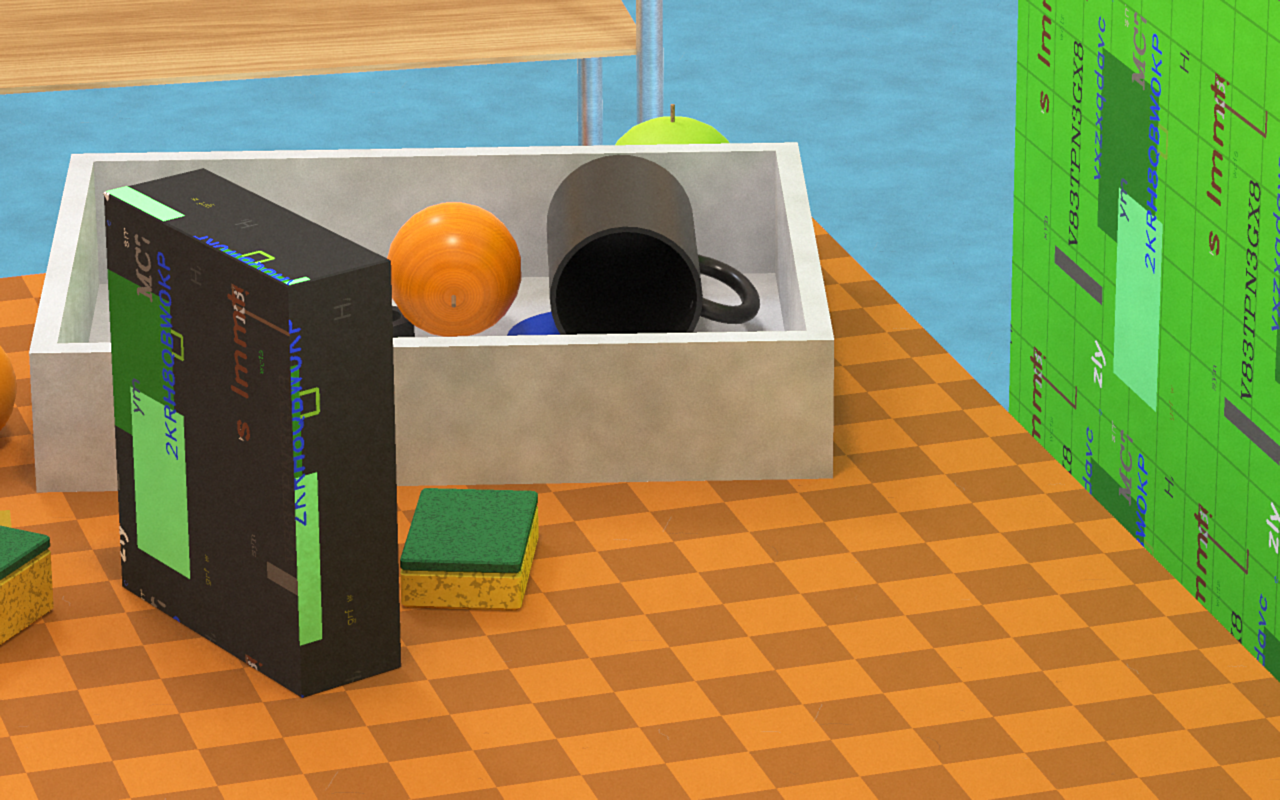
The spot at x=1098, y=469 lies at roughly 9.7 feet from the camera.
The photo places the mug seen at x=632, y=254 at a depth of 9.2 feet.
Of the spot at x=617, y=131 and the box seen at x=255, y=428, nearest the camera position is the box seen at x=255, y=428.
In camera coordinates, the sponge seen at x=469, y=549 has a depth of 8.0 feet.
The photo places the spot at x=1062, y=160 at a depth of 9.7 feet.
